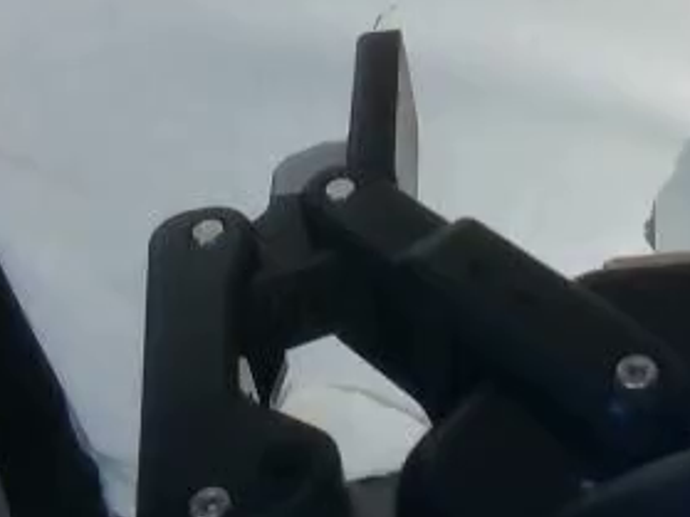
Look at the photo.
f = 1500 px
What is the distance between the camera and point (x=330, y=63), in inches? I'd estimate 27.4 inches.
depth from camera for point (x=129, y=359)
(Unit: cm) 88.0 centimetres.
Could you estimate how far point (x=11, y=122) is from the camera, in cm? It's about 74.2 centimetres away.
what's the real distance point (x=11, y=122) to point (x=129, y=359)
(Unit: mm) Straight line: 189 millimetres.
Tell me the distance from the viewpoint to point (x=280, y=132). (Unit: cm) 73.1 centimetres or so.
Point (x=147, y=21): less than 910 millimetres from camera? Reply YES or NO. YES
